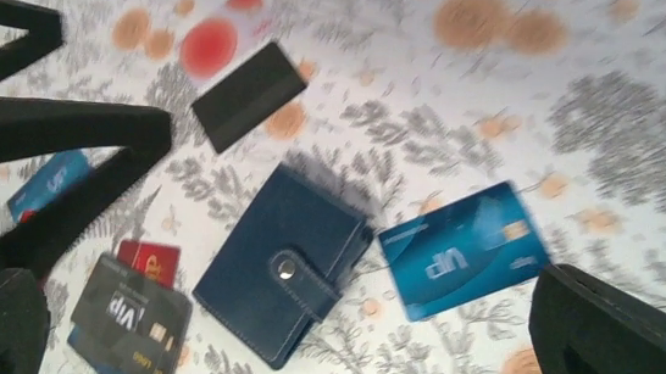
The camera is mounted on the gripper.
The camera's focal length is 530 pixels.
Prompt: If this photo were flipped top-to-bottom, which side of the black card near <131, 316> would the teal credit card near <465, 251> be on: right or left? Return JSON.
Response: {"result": "right"}

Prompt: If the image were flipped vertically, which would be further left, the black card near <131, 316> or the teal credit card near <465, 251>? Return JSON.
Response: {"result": "the black card"}

